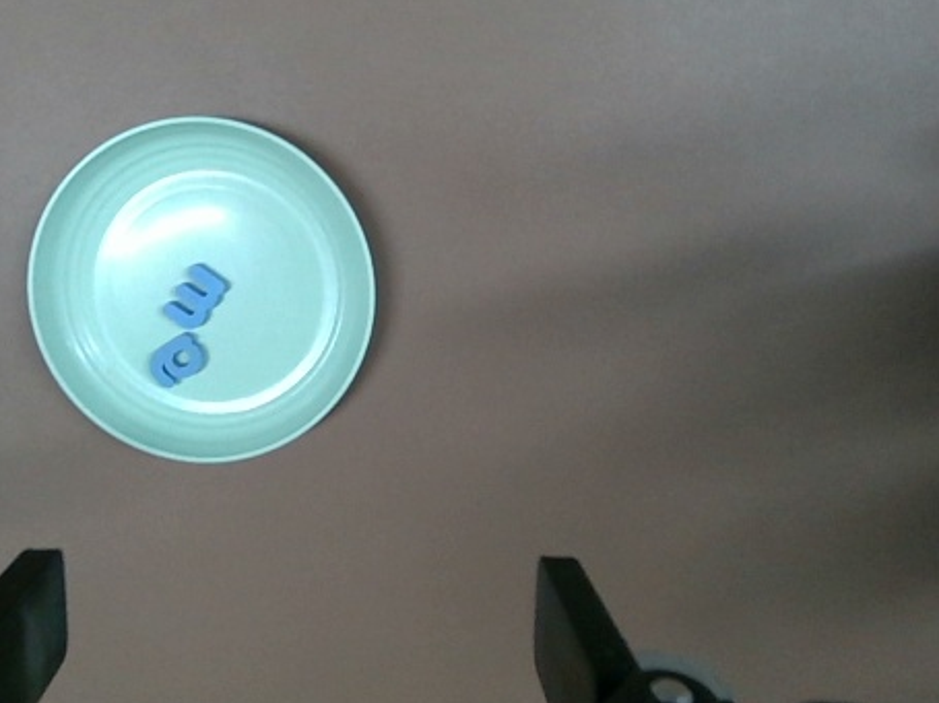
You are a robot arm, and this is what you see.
Q: Do your fingertips sit left of the green plate near (102, 203)?
A: no
Q: Horizontally, does moving the gripper right lead toward the round blue letter?
A: no
Q: Would a 0.1 m forward shift leave the gripper's fingertips short of the round blue letter?
A: yes
